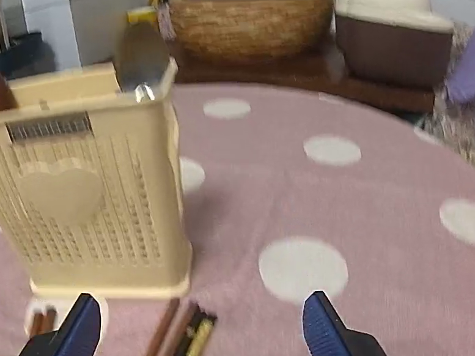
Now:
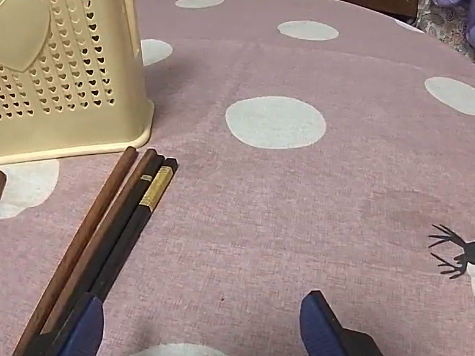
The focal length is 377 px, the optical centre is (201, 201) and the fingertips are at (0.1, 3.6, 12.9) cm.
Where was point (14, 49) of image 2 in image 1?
[66, 208]
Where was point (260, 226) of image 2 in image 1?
out of view
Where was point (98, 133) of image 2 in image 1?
[143, 279]
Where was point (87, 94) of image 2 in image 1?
[135, 248]
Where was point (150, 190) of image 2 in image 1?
[194, 344]
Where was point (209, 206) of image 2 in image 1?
out of view
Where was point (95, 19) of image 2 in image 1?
[146, 190]
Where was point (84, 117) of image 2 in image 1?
[131, 266]
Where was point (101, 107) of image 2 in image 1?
[148, 260]
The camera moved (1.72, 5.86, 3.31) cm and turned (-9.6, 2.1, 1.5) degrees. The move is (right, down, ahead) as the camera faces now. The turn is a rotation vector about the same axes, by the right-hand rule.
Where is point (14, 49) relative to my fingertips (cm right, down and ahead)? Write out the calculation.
Same point in image 1: (66, 208)
Lens distortion: too large to triangulate
Depth ≈ 18.7 cm
Right of the camera ≈ -10.9 cm
Down from the camera ≈ -8.9 cm
From the fingertips = (right, down, depth) - fingertips = (-10.9, -8.9, 18.7) - (0.1, 3.6, 12.9) = (-11.0, -12.5, 5.8) cm
Between the fingers? no
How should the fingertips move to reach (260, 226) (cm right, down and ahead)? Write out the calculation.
Same point in image 1: out of view, so can't triangulate
Depth ≈ 19.0 cm
Right of the camera = (x - centre x) · depth / focal length = (260 - 201) · 19.0 / 377 = 3.0 cm
Down from the camera = (y - centre y) · depth / focal length = (226 - 201) · 19.0 / 377 = 1.3 cm
From the fingertips = (right, down, depth) - fingertips = (3.0, 1.3, 19.0) - (0.1, 3.6, 12.9) = (2.9, -2.3, 6.1) cm
Between the fingers? no
